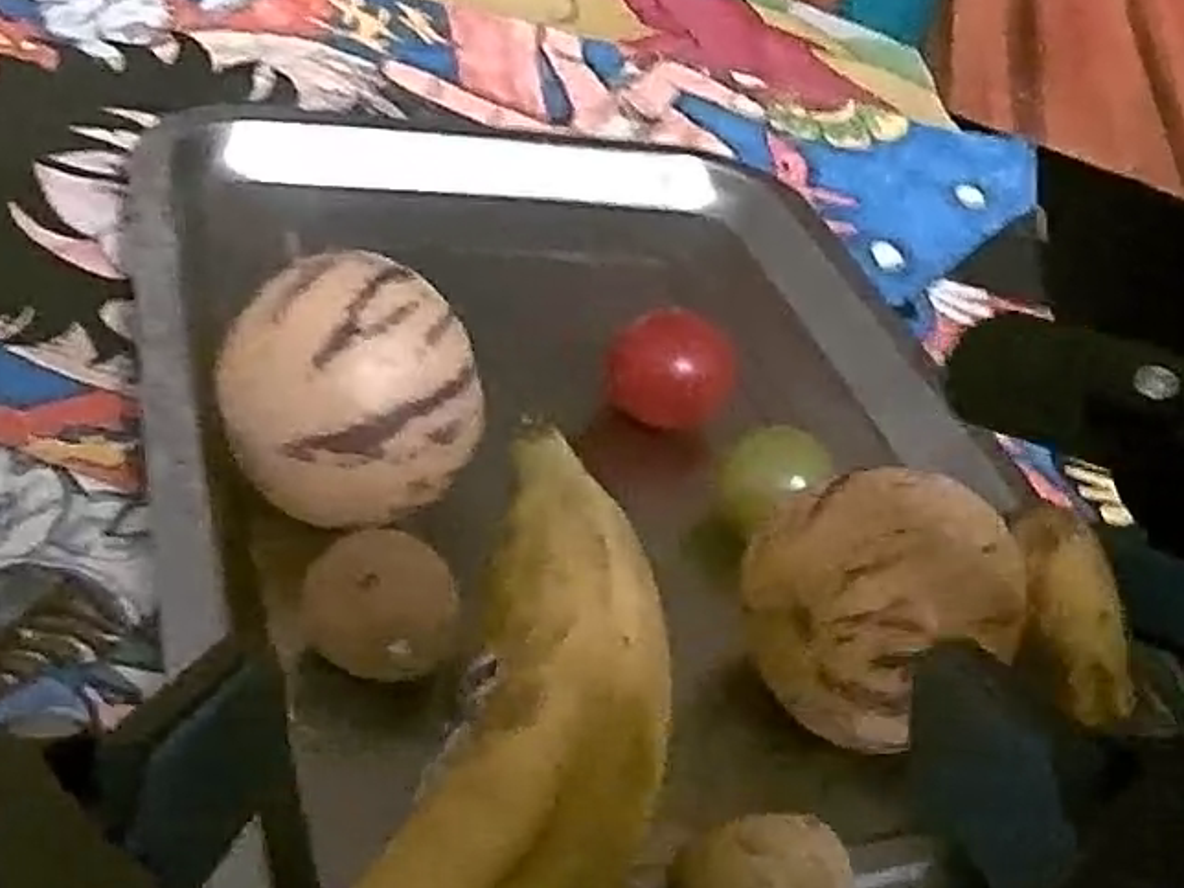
answer left or right: which way must the brown round fruit seen at x=375, y=596 move to be horizontally centred in the image? -> right
In the photo, does the red cherry tomato seen at x=671, y=372 lie right or left of the brown round fruit seen at x=375, y=596? -> right
To get to the small brown fruit seen at x=763, y=887, which way along the depth axis does the red cherry tomato seen at x=671, y=372 move, closer to the camera or farther from it? -> closer
From the small brown fruit seen at x=763, y=887, in which camera directions and by how much does the brown round fruit seen at x=375, y=596 lie? Left/right, up/down, forward/back please. (Unit: centimeters) A rough figure will do. -> 6 to the left, 4 up, 3 forward
